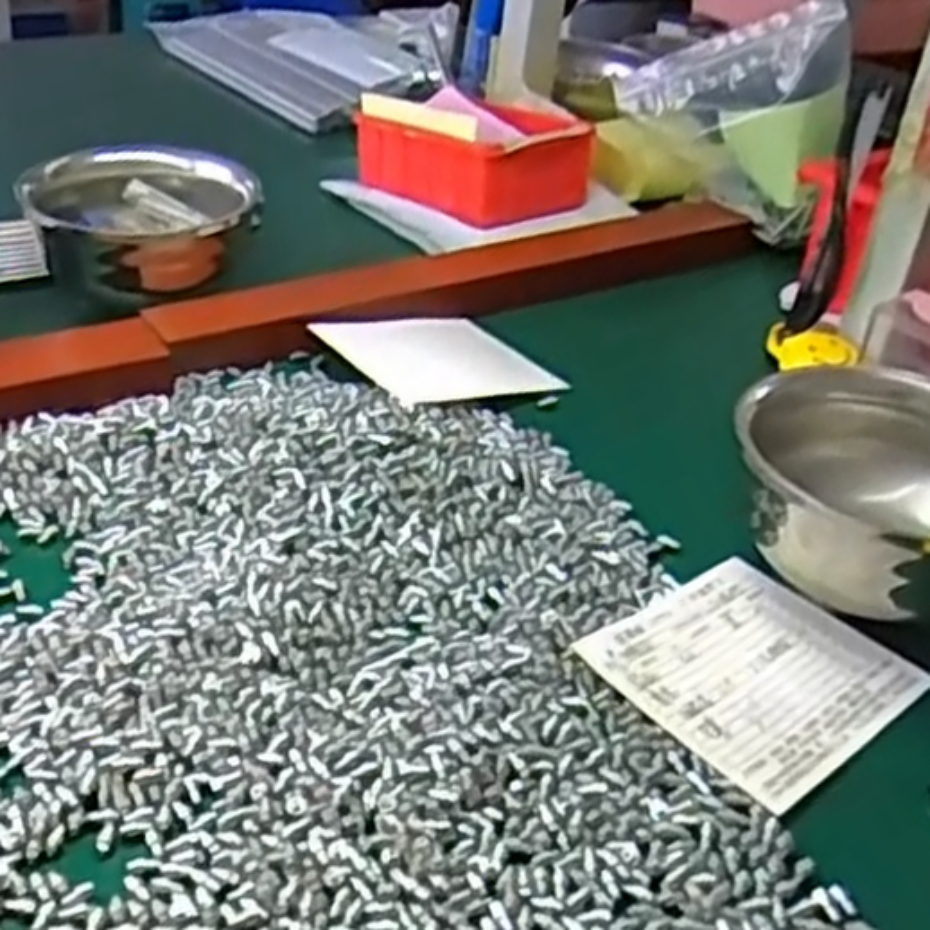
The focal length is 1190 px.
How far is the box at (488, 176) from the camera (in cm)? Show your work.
Edge pixels: (358, 168), (592, 161)
Actual size ≈ 15.4 cm
Size in pixels = sqrt((592 - 358)^2 + (168 - 161)^2) = 234 px
Depth = focal length * actual size / size in pixels = 1190 * 15.4 / 234 = 78.3 cm
